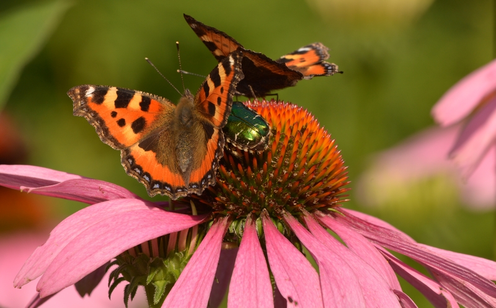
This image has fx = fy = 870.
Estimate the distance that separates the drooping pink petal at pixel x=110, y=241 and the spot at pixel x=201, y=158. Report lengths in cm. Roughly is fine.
4 cm
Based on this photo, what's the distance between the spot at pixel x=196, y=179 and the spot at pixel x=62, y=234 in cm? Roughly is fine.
4 cm
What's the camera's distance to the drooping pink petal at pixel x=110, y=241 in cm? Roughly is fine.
21 cm
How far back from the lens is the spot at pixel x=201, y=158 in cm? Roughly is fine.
23 cm
